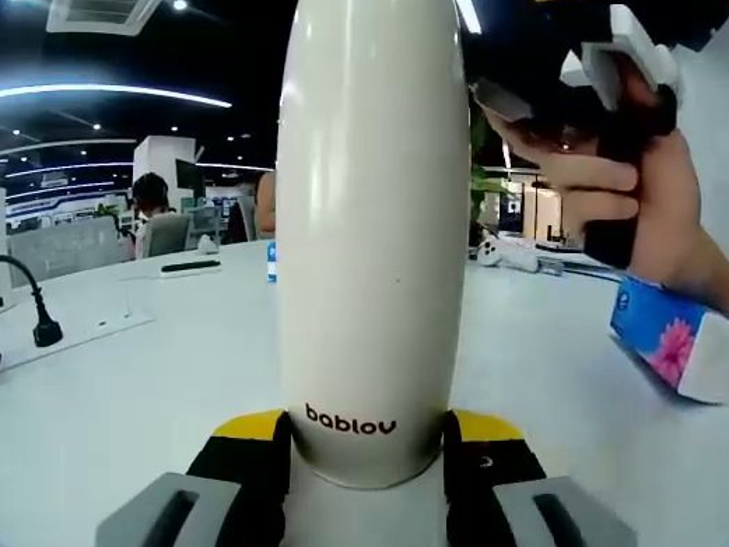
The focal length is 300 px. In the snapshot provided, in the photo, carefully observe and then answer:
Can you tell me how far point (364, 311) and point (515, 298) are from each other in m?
0.33

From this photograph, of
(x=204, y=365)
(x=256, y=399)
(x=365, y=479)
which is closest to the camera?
(x=365, y=479)

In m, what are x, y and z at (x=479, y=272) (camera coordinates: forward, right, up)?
(0.521, 0.212, 0.003)

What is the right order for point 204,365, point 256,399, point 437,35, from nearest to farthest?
point 437,35 → point 256,399 → point 204,365

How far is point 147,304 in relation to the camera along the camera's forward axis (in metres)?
0.32

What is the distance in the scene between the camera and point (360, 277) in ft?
0.24

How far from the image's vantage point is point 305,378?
8.2 centimetres

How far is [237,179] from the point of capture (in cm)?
521.0

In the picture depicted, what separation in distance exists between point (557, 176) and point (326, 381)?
5.63 inches

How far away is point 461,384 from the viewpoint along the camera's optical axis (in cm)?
16.9

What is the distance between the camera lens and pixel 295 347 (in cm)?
8.2

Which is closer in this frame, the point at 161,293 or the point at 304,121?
the point at 304,121

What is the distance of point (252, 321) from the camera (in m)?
0.28

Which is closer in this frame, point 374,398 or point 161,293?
point 374,398

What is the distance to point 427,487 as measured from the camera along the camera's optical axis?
0.09 m

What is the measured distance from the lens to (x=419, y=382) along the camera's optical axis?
0.08 m

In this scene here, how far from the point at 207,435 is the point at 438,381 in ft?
0.37

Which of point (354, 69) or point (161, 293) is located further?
point (161, 293)

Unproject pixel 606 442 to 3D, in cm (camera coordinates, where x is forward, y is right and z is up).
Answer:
(8.9, 11.5, -8.3)

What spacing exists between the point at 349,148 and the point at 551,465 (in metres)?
0.14

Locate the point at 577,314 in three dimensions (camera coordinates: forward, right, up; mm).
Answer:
(267, 237, -46)

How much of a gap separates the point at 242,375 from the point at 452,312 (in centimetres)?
15.0

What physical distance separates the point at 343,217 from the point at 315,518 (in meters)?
0.10
